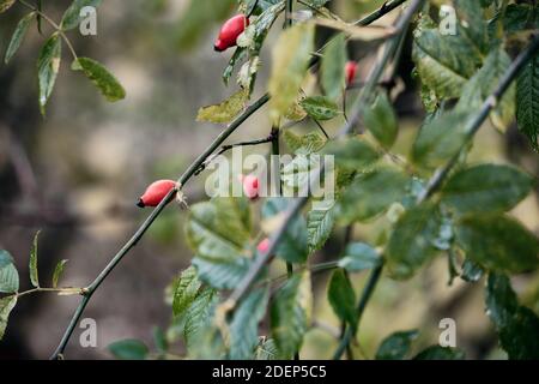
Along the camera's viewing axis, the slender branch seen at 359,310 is 38 centimetres out.
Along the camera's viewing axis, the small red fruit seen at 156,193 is 48 centimetres out.
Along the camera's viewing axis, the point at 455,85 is 39 centimetres out.
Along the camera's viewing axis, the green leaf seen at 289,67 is 33 centimetres out.
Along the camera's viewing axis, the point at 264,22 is 45 centimetres out.
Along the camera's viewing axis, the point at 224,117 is 47 centimetres out.
